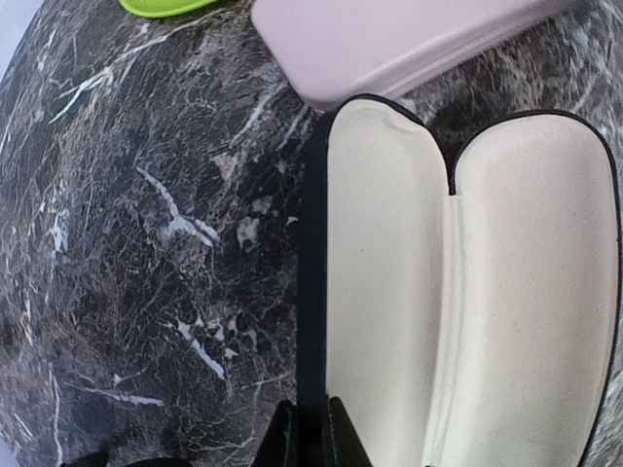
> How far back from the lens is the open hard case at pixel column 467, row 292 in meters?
0.109 metres
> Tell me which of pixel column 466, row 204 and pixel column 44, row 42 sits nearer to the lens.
Pixel column 466, row 204
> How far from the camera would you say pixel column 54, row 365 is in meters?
0.213 metres
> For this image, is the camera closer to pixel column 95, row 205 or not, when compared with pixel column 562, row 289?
Nope
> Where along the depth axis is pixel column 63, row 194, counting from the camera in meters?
0.200 metres
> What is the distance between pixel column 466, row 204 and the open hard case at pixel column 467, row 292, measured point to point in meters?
0.031 metres
